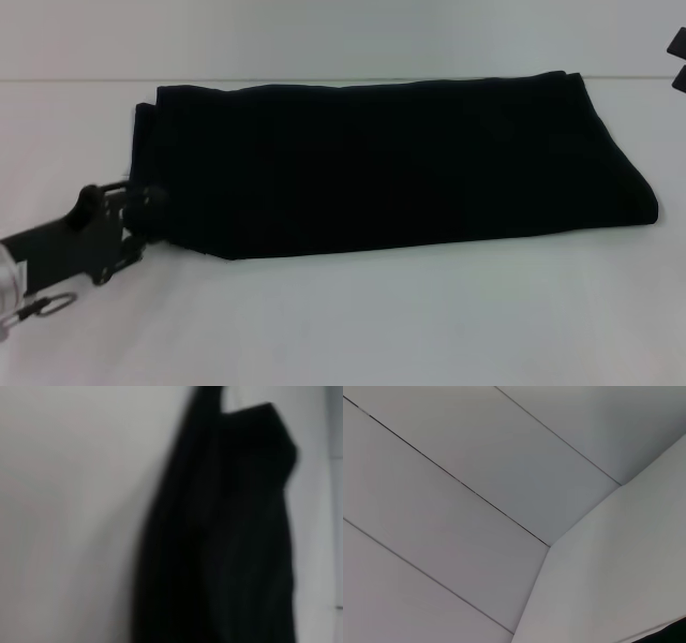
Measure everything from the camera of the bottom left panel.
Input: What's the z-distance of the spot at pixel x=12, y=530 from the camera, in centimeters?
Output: 14 cm
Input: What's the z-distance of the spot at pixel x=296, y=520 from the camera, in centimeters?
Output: 63 cm
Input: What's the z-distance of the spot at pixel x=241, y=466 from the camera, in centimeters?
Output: 30 cm
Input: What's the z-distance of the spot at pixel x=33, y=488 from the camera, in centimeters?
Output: 15 cm
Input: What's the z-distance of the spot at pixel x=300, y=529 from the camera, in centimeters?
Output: 67 cm
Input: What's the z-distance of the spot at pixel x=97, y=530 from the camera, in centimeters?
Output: 18 cm
